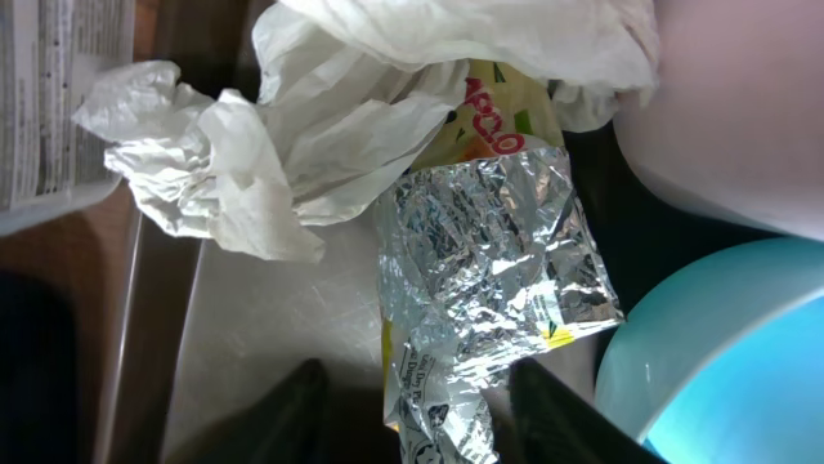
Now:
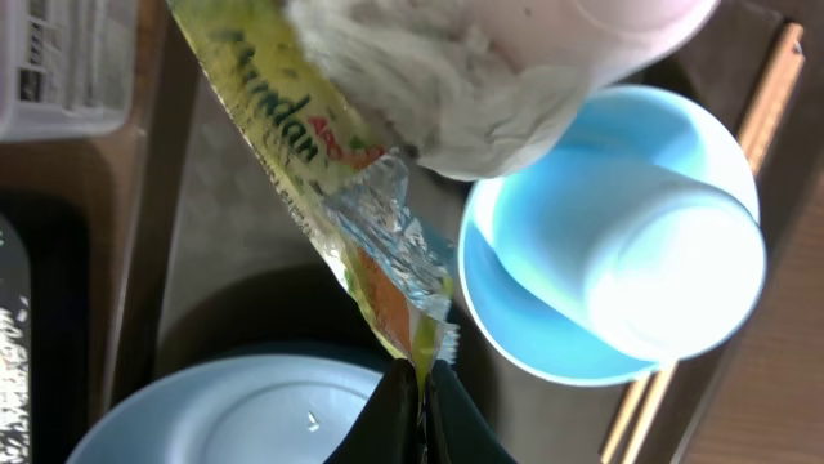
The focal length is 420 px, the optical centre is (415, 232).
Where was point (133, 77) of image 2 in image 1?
hidden
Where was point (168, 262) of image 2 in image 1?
[173, 369]
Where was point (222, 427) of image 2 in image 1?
out of view
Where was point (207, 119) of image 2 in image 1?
hidden
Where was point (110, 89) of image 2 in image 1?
[86, 156]
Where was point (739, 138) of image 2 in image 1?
out of view
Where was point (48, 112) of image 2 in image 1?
out of view
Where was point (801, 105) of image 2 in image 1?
out of view
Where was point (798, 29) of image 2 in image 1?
out of view
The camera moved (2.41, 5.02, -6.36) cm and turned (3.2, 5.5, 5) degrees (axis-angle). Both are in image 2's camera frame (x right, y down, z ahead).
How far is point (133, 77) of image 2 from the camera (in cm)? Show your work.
Match in image 1: hidden, so can't triangulate
Depth ~ 17.6 cm
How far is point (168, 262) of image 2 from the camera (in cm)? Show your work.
Match in image 1: (173, 369)
Lens distortion: small
Corrected for the turn = (173, 369) rotated by (-3.2, -5.5, -5) degrees = (125, 429)
Shift in y = 429 - 262 = 167 px
Pixels from centre = 429 - 232 = 197 px
Depth = (focal length * move down - pixels from centre * move ahead) / shift = (420 * 5.02 - 197 * (-6.36)) / 167 = (2108.4 - (-1252.92)) / 167 = 3361.32 / 167 = 20.1 cm
